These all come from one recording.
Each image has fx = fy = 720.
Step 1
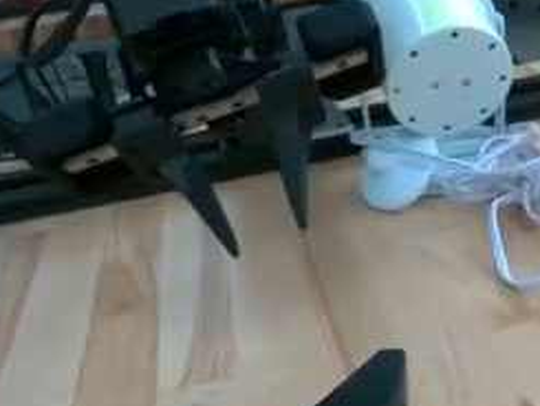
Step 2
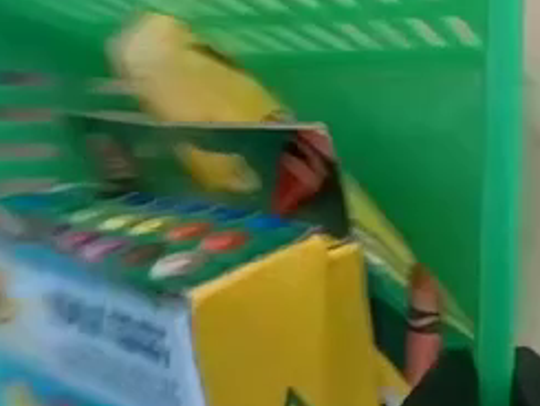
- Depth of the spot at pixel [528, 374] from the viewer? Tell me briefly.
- Estimated at 8.9 cm.
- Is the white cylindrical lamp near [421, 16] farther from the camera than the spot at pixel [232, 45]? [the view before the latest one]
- Yes
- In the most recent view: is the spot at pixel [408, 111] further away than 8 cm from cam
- Yes
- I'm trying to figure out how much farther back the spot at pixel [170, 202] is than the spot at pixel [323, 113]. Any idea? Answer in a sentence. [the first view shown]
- It's 21.3 cm farther away.
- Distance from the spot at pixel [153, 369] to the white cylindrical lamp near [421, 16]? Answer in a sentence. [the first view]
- They're about 27.8 cm apart.
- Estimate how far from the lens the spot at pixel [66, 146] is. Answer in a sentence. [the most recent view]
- Its depth is about 17.3 cm.
